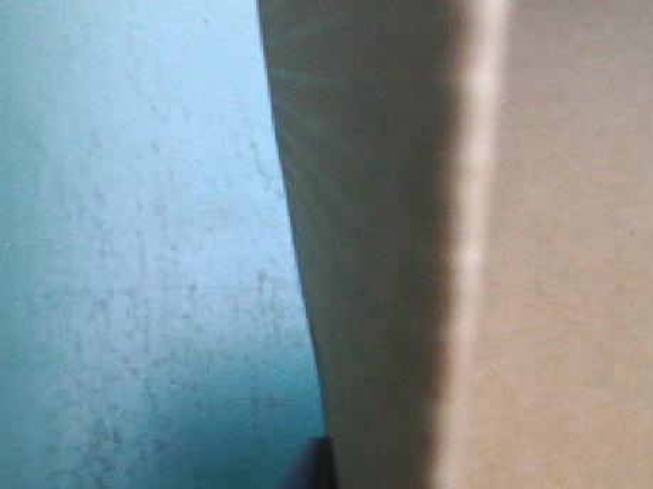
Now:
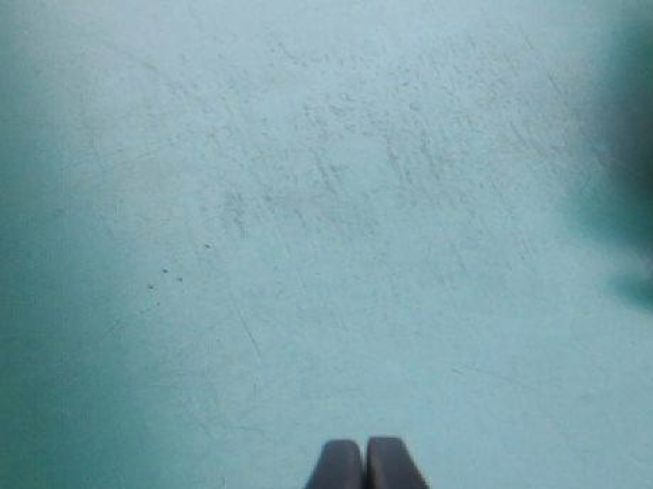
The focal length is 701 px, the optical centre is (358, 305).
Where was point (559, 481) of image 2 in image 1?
out of view
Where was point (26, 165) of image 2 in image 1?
out of view
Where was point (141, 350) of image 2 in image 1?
out of view
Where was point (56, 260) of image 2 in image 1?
out of view
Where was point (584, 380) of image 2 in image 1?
out of view
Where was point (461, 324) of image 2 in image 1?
out of view
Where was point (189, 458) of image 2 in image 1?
out of view
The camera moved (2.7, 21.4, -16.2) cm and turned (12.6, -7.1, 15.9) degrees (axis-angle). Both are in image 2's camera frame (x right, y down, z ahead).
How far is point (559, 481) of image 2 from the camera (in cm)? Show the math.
Same point in image 1: out of view, so can't triangulate
Estimated depth: about 36.0 cm
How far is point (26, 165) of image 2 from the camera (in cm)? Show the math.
Same point in image 1: out of view, so can't triangulate
Estimated depth: about 43.2 cm
